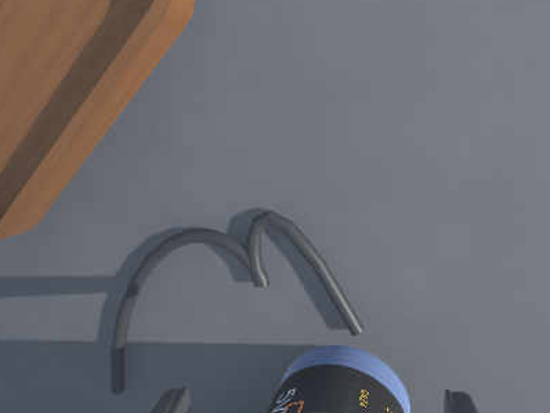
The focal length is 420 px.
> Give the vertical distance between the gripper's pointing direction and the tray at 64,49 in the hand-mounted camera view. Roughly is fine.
Up 99mm
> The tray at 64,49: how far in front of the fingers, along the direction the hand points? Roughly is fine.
102mm
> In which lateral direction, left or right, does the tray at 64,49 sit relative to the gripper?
Left
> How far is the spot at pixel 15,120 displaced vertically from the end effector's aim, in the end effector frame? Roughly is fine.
Up 65mm
